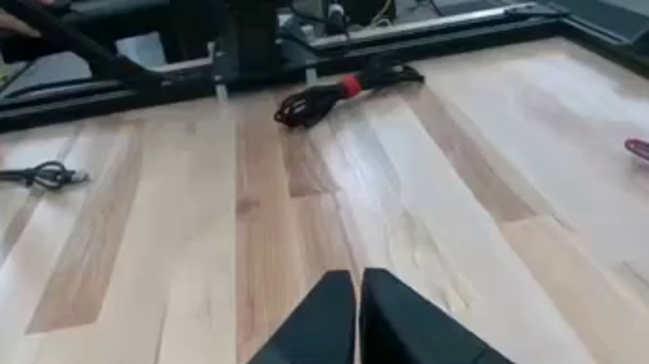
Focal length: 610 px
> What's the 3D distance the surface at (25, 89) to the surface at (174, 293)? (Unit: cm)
57.0cm or so.
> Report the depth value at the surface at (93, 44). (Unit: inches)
Maybe 28.0in.
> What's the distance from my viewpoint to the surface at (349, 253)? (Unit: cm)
I'd estimate 41.1cm.
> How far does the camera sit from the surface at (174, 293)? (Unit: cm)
The depth is 39.6cm.
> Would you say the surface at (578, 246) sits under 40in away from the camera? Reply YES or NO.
YES.
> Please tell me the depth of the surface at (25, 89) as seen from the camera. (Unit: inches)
It's roughly 32.6in from the lens.
